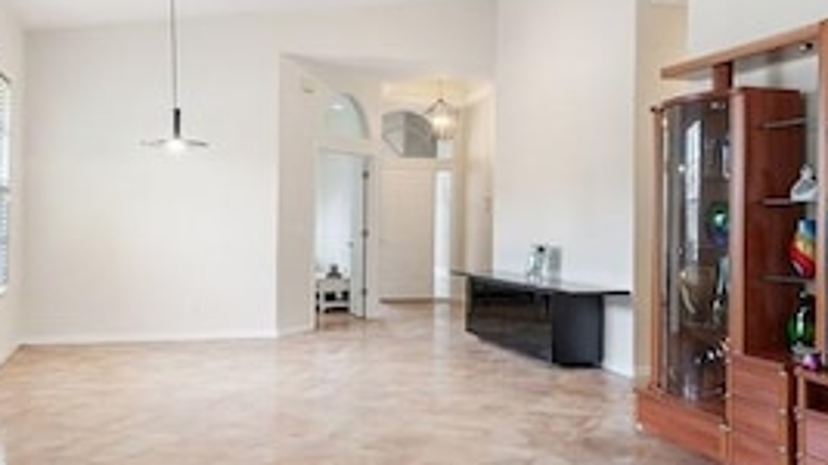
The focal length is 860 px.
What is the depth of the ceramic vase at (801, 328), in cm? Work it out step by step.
Endpoints: (805, 289), (802, 360)
Real size ≈ 34.2 cm
Apparent size = √((805 - 802)² + (360 - 289)²) = 71 px
Depth = focal length · real size / apparent size = 860 · 34.2 / 71 = 414.3 cm
